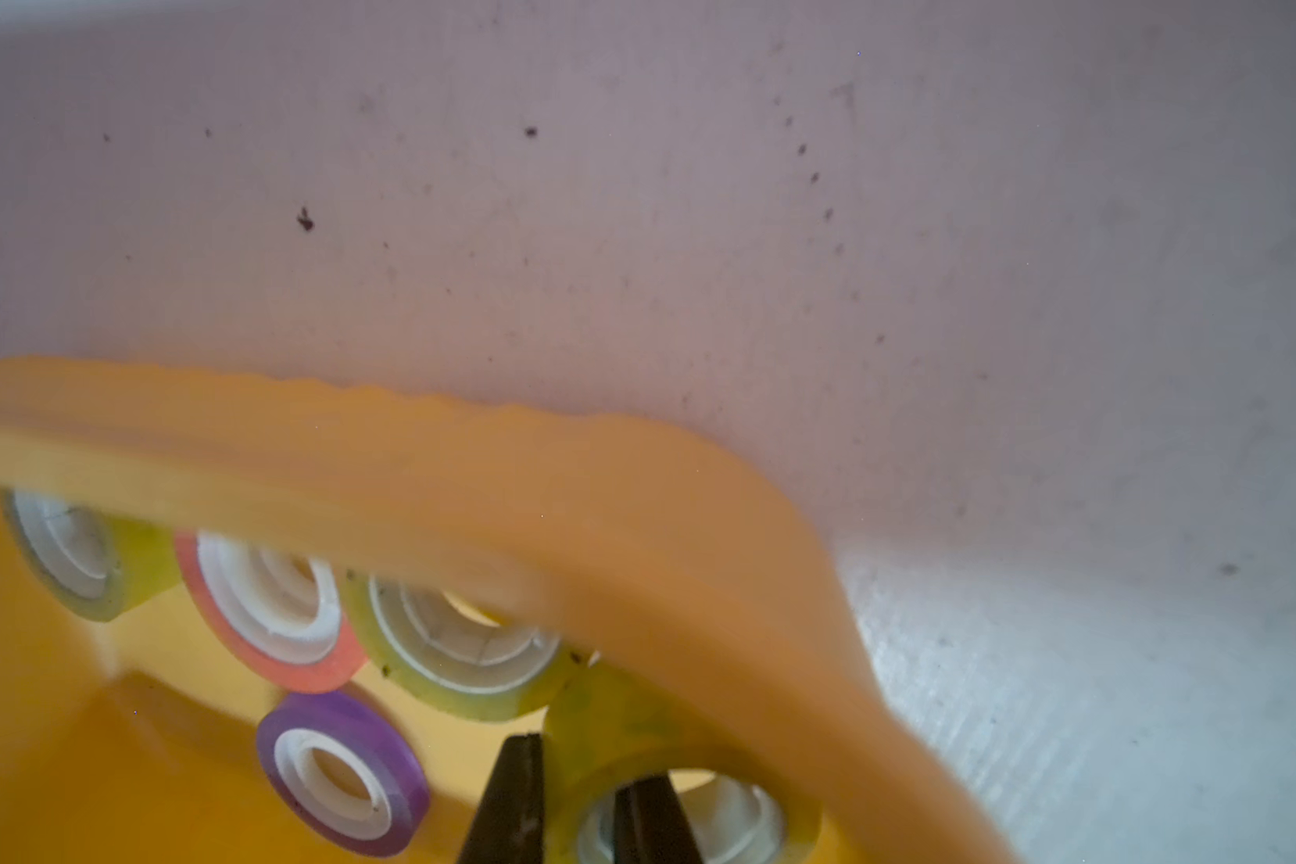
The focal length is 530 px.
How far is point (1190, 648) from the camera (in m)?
0.079
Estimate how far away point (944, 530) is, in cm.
8.5
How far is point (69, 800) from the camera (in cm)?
17.5
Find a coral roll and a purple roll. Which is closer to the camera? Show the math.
Coral roll: pixel (271, 618), depth ≈ 12.7 cm
Purple roll: pixel (343, 772), depth ≈ 16.2 cm
Comparison: 12.7 < 16.2
Answer: coral roll
